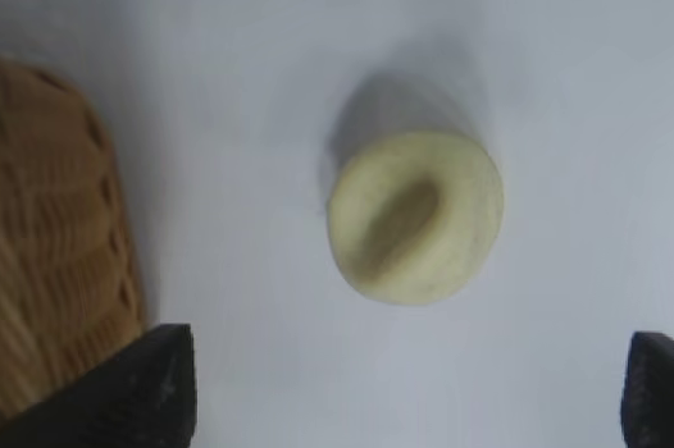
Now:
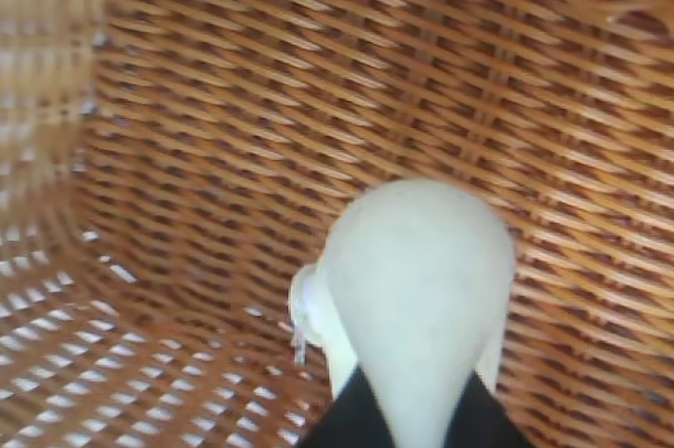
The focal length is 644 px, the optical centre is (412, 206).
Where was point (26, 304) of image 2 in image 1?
out of view
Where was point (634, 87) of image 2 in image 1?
out of view
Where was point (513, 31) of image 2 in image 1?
out of view
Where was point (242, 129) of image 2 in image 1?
out of view
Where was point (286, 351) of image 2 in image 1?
out of view
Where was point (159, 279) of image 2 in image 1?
out of view
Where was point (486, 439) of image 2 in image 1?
on the gripper
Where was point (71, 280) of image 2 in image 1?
out of view
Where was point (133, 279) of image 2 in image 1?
out of view
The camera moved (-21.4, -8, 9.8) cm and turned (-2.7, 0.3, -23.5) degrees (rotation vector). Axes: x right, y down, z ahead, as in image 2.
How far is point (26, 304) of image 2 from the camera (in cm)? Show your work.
In image 1: out of view, so can't triangulate
Estimated depth: about 19.2 cm
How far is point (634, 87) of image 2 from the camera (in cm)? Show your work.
In image 1: out of view, so can't triangulate
Estimated depth: about 15.2 cm
